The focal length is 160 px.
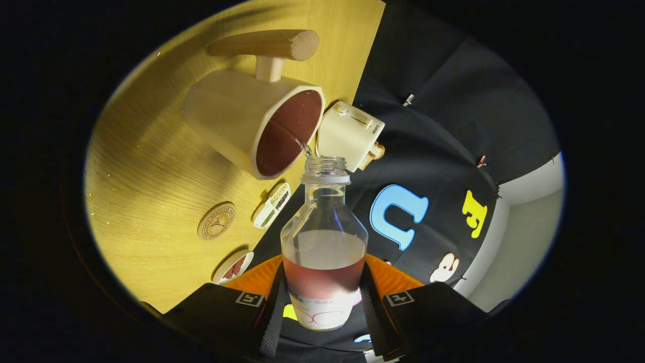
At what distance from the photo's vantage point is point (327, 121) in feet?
1.311

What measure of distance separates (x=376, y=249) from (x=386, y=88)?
1.051 metres

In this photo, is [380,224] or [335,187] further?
[380,224]

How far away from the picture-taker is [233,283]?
0.256ft

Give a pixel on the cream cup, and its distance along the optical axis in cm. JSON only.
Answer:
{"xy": [237, 118], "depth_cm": 7.2}

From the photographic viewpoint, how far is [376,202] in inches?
29.49

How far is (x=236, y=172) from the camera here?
22.8 cm

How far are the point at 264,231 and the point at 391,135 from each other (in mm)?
841

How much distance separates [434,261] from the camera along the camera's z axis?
2.269ft

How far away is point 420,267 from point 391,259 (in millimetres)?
207

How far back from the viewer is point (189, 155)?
0.421 feet

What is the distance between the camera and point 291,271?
99 millimetres

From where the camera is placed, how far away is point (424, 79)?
0.622 metres

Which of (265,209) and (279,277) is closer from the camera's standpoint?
(279,277)

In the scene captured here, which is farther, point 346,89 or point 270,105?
point 346,89

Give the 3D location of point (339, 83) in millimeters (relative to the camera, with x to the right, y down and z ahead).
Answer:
(35, -335, 375)

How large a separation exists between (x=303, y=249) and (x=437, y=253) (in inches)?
37.79

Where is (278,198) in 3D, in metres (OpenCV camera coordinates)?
(-0.124, 0.030, 0.416)
